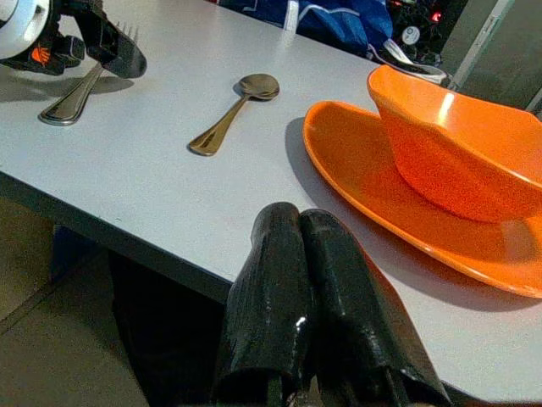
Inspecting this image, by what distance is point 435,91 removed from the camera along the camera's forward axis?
0.314 meters

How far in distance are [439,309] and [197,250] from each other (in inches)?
4.87

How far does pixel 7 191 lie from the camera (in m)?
0.170

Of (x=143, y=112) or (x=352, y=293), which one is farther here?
(x=143, y=112)

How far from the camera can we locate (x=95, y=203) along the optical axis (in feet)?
0.546

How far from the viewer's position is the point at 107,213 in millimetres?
163

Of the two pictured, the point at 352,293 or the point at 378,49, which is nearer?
the point at 352,293

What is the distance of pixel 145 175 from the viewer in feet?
0.638

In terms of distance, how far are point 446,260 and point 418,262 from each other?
0.024 meters

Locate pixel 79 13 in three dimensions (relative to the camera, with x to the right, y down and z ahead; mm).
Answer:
(-118, -115, 210)

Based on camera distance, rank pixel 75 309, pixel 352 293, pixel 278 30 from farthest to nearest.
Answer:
pixel 75 309 > pixel 278 30 > pixel 352 293

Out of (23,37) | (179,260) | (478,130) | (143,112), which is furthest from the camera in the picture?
(478,130)

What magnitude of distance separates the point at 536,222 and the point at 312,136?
181 mm

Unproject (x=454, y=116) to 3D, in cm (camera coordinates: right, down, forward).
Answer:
(16.9, -7.7, 31.3)

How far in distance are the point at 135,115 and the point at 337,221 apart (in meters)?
0.209

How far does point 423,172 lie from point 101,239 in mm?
195

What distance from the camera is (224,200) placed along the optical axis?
7.70 inches

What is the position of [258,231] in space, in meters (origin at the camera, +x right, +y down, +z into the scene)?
(-0.003, 0.007, 0.081)

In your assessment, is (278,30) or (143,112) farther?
(278,30)

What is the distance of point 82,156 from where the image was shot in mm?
193

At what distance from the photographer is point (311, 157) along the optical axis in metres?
0.239

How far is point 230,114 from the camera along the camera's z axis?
28.5 centimetres

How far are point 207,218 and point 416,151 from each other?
0.438 feet
